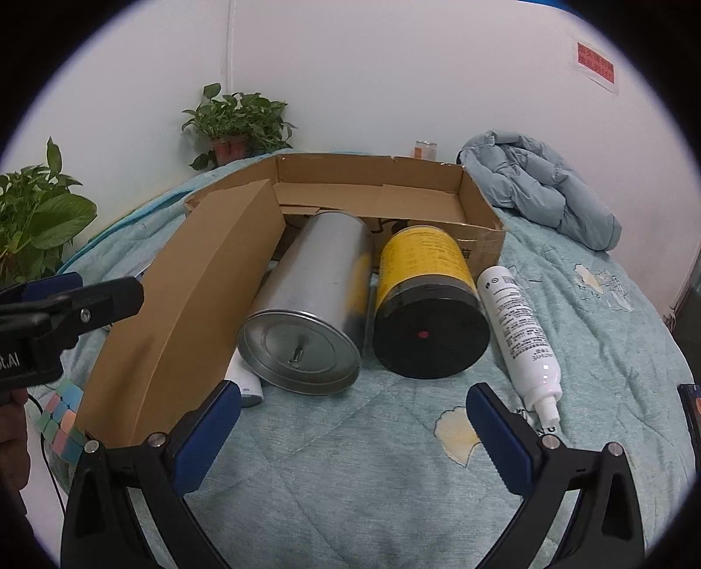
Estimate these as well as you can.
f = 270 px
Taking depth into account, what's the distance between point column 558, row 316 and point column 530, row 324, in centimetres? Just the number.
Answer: 8.9
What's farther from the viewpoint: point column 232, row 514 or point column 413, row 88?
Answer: point column 413, row 88
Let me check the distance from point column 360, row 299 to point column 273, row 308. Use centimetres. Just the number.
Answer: 6.0
